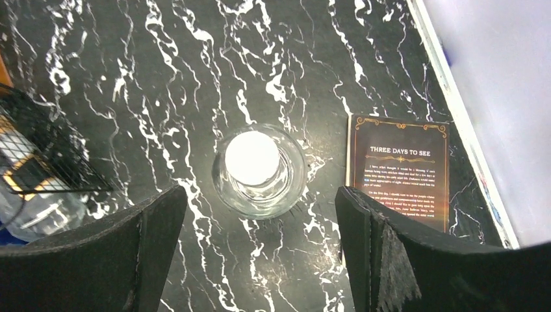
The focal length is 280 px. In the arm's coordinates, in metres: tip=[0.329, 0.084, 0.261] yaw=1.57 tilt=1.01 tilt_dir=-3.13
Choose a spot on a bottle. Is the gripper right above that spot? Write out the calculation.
Bottle: pixel (54, 210)
Going straight down, the gripper lands at: (263, 193)
Gap right in the image ~ -0.252 m
Gap up in the image ~ -0.015 m
Image right, in the arm's axes = (cos(yaw), sin(yaw)) = (cos(1.57), sin(1.57)) = (0.001, 1.000)
Image up, in the arm's axes = (-sin(yaw), cos(yaw)) = (-1.000, 0.001)
Move = gap right * image right + gap up * image up = -0.252 * (0.001, 1.000) + (-0.015) * (-1.000, 0.001) = (0.015, -0.252) m
Goal = tip + move = (0.329, 0.084) + (0.015, -0.252) = (0.344, -0.168) m
Length of the move = sqrt(0.015**2 + (-0.252)**2) = 0.252 m
Lined up (within 0.02 m)? 0.252 >= 0.02, so no
